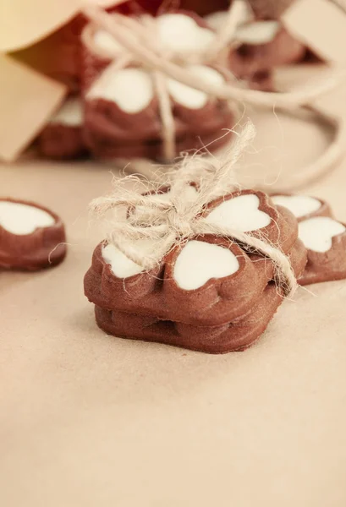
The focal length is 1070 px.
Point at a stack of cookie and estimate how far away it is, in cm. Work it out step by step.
Pixel: (200, 281)
Opposite edges: (96, 320), (301, 242)
Size in the image = √((301 - 96)² + (320 - 242)²) = 219 px
True size ≈ 6.1 cm
Distance = focal length × true size / size in the image = 1070 × 6.1 / 219 = 29.8 cm
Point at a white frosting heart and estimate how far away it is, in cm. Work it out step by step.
Pixel: (126, 89)
Opposite edges: (90, 89), (153, 89)
Size in the image = 153 - 90 = 63 px
True size ≈ 2.5 cm
Distance = focal length × true size / size in the image = 1070 × 2.5 / 63 = 42.5 cm
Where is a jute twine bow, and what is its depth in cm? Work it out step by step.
Pixel: (183, 212)
Opposite edges: (90, 207), (287, 258)
Size in the image = √((287 - 90)² + (258 - 207)²) = 203 px
True size ≈ 5.8 cm
Distance = focal length × true size / size in the image = 1070 × 5.8 / 203 = 30.6 cm
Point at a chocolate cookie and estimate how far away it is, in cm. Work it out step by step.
Pixel: (203, 335)
Opposite edges: (103, 329), (279, 304)
Size in the image = √((279 - 103)² + (329 - 304)²) = 178 px
True size ≈ 5.0 cm
Distance = focal length × true size / size in the image = 1070 × 5.0 / 178 = 30.1 cm
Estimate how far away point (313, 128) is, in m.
0.483
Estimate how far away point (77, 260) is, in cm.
36.5
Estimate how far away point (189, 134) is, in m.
0.426
